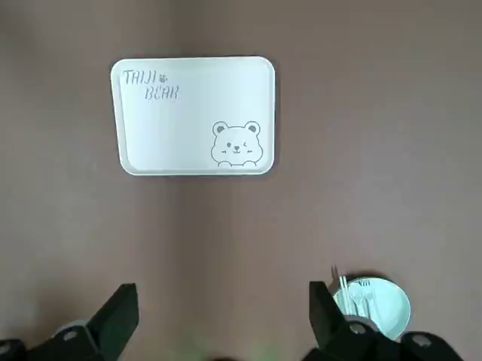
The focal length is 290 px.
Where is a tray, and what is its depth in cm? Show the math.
Position in the image: (194, 116)
Opposite edges: (115, 118), (274, 115)
Size in pixels = sqrt((274 - 115)^2 + (118 - 115)^2) = 159 px
Actual size: about 31.0 cm
Distance from the camera = focal length * actual size / size in pixels = 290 * 31.0 / 159 = 56.5 cm
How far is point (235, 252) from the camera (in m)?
0.63
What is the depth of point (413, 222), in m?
0.61
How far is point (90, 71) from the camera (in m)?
0.55
